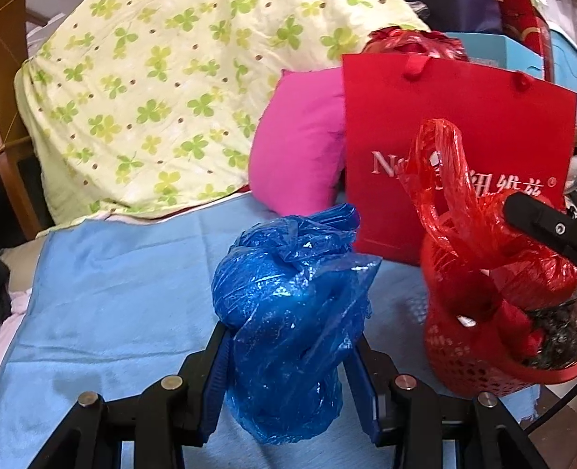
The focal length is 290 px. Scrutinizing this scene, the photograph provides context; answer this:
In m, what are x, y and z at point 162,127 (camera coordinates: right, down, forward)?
(-0.459, -0.398, 0.931)

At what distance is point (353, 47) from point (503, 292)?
635 millimetres

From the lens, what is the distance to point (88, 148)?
2.676ft

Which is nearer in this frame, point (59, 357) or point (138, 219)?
point (59, 357)

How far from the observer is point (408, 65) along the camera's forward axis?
0.263 metres

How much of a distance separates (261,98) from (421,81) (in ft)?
2.213

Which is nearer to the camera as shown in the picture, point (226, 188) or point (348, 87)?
point (348, 87)

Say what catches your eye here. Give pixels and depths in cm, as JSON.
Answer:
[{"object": "tied blue plastic bag", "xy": [290, 308], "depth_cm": 9.1}, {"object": "pink pillow", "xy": [299, 153], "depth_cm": 53.6}, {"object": "clover-print quilt", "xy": [173, 88], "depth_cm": 90.5}, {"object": "red bag", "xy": [472, 233], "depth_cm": 12.6}, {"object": "basket", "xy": [472, 368], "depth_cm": 20.3}, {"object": "light blue cloth", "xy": [122, 288], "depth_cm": 50.6}]

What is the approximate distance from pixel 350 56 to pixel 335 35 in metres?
0.385

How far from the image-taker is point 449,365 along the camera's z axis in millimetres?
236

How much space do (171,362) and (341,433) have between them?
0.781ft

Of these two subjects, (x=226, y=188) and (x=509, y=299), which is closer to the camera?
(x=509, y=299)

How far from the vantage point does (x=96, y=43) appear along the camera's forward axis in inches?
28.90

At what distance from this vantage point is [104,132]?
0.856 m

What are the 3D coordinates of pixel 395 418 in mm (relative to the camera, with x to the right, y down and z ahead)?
(30, 51, 64)

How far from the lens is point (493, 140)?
0.265m

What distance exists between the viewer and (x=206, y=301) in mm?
432

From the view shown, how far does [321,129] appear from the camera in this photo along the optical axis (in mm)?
507
